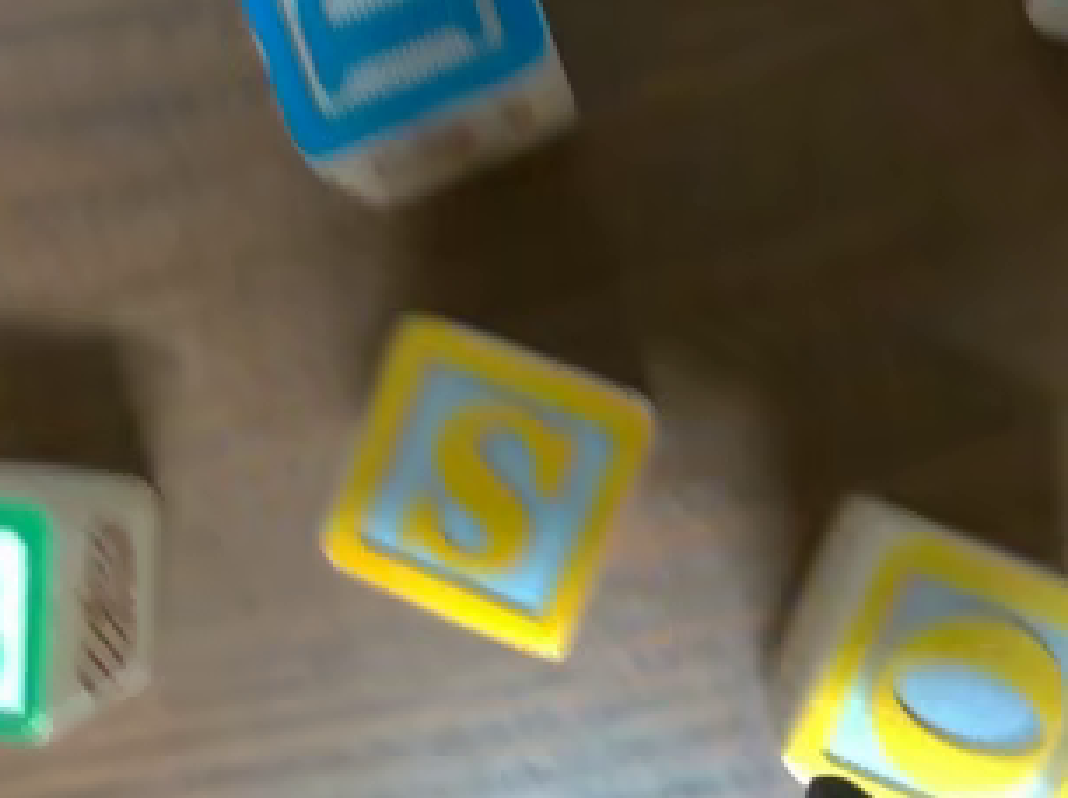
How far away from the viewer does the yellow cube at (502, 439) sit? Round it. 5 inches
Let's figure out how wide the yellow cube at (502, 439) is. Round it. 1 inch
